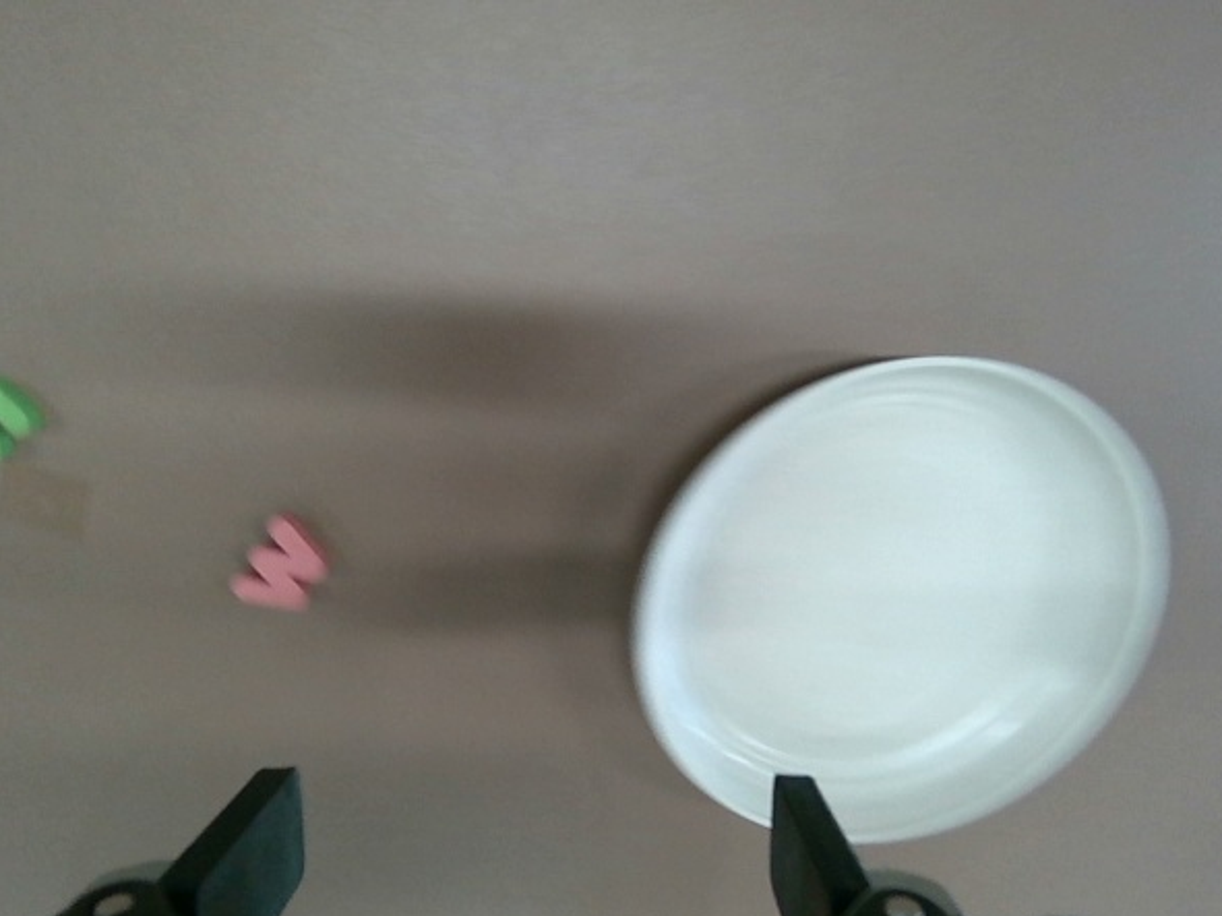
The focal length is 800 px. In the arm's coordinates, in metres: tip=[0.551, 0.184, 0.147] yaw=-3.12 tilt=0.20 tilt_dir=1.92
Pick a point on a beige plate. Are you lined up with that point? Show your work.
Beige plate: at (902, 588)
Where the gripper would land: (538, 544)
Error right in the picture ≈ 0.143 m
Error up in the picture ≈ -0.023 m
Picture right, in the arm's axes = (cos(yaw), sin(yaw)) = (cos(-3.12), sin(-3.12)) = (-1.000, -0.022)
Picture up, in the arm's axes = (-sin(yaw), cos(yaw)) = (0.022, -1.000)
Move = error right * picture right + error up * picture up = 0.143 * (-1.000, -0.022) + (-0.023) * (0.022, -1.000) = (-0.144, 0.020) m
Goal = tip + move = (0.551, 0.184) + (-0.144, 0.020) = (0.407, 0.204) m
Length of the move = sqrt((-0.144)^2 + 0.020^2) = 0.145 m
Lined up (within 0.02 m)? 0.145 >= 0.02, so no
